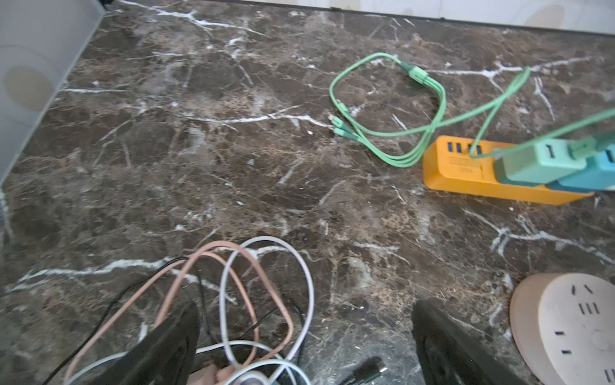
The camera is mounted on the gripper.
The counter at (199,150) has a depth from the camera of 27 centimeters.
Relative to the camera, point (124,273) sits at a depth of 22 centimeters.
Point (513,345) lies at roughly 20 centimeters from the camera.
